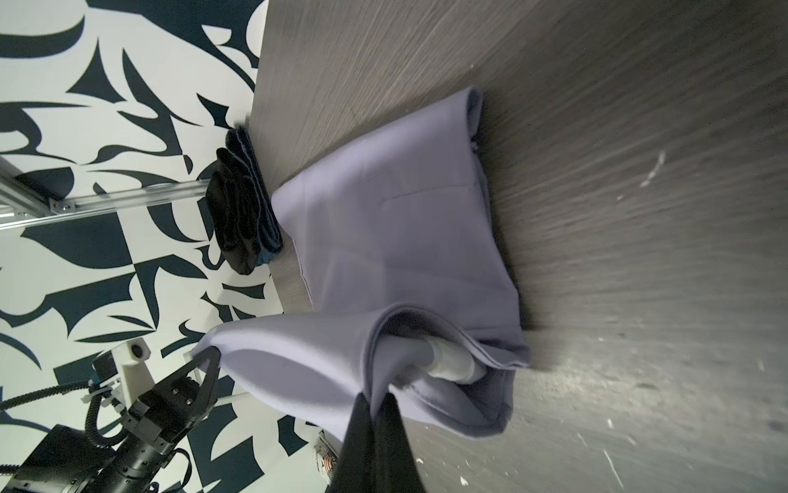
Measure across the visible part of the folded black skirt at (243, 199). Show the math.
Actual span ≈ 12.9 cm
Opposite edges: (208, 211), (267, 191)
Span in the image = √((267 − 208)² + (211 − 191)²) = 62 px
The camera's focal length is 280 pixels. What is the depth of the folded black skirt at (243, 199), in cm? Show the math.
Depth = focal length × actual span ÷ span in the image = 280 × 12.9 ÷ 62 = 58.3 cm
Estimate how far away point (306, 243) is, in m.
0.363
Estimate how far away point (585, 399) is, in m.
0.142
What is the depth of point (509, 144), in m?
0.138
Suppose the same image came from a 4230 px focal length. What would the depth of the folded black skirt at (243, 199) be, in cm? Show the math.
Depth = focal length × actual span ÷ span in the image = 4230 × 12.9 ÷ 62 = 880.1 cm
